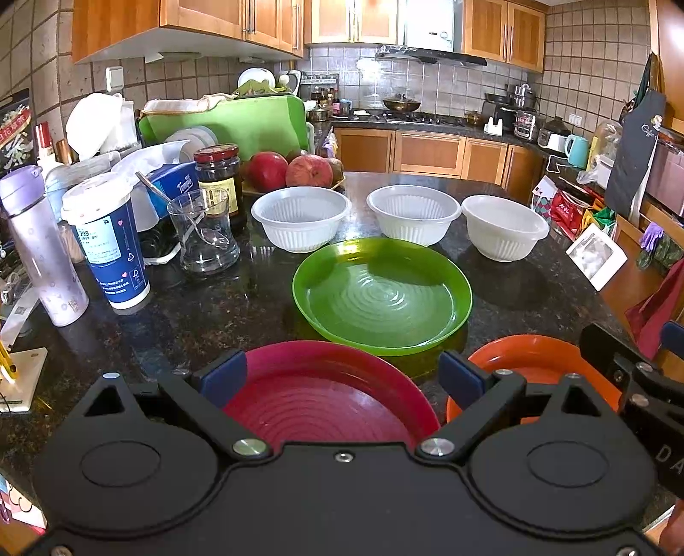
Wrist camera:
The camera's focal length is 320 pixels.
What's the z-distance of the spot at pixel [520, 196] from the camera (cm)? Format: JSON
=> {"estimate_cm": 257.9}
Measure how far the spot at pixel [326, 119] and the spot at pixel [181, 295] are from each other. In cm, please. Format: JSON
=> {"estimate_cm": 239.8}
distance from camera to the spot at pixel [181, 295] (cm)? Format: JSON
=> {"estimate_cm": 34.1}
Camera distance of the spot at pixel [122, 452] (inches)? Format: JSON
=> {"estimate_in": 1.9}
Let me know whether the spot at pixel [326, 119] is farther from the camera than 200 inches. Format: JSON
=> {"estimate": false}
